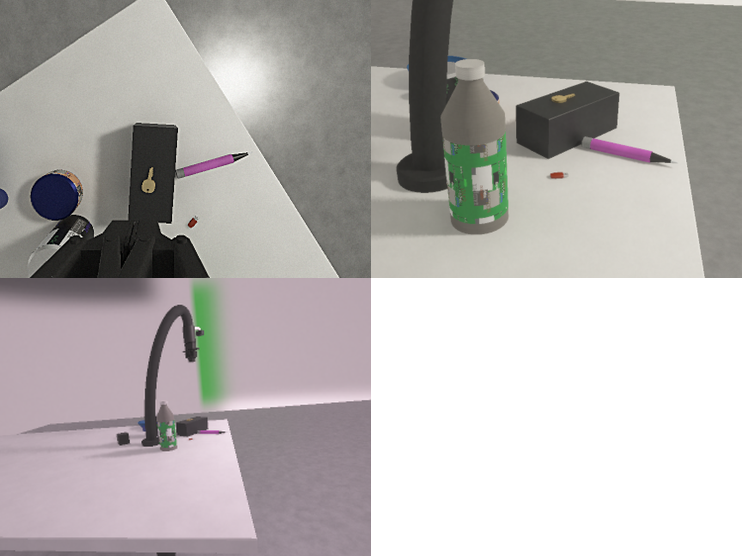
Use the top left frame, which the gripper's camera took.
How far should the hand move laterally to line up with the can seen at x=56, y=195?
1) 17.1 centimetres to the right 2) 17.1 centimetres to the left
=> 2
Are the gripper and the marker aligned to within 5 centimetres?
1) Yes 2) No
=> 2
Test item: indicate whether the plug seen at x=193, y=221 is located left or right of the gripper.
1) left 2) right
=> 2
